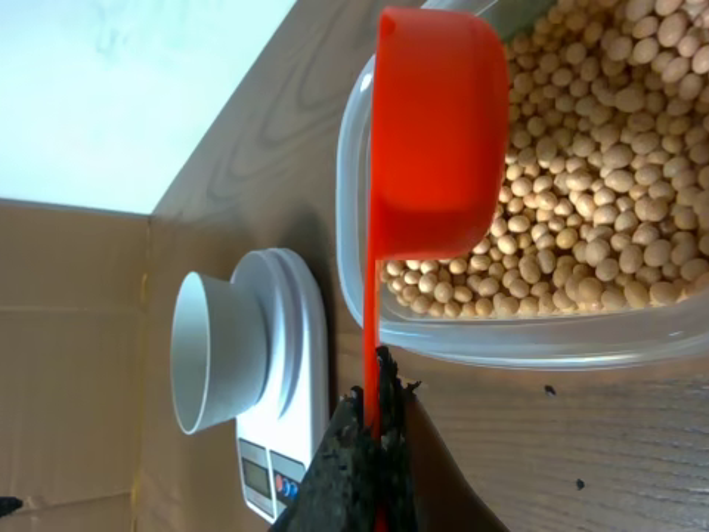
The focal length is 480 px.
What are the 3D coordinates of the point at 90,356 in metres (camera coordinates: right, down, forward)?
(-0.558, 0.193, 1.025)

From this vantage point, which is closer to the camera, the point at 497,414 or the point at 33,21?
the point at 497,414

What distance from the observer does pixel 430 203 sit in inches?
3.85

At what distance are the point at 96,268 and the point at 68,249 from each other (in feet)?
0.221

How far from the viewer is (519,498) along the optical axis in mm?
205

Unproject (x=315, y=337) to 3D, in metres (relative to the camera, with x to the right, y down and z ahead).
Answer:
(-0.027, 0.050, 0.338)

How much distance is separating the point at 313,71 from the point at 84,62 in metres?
0.306

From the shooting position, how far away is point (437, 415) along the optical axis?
25.2 centimetres

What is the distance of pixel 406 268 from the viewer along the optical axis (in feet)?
0.616

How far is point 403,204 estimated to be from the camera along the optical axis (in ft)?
0.319

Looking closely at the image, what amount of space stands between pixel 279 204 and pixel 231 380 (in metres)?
0.186

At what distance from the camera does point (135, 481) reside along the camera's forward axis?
3.350 feet

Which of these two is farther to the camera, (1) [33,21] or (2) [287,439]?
(1) [33,21]

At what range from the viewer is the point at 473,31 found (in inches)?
3.93

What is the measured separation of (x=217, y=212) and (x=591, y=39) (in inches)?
21.71

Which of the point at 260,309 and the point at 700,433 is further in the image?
the point at 260,309

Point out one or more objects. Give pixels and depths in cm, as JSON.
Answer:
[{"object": "scoop", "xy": [437, 133], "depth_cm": 9.5}, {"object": "cardboard wall", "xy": [31, 370], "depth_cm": 96.8}]

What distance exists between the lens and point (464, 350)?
141 mm
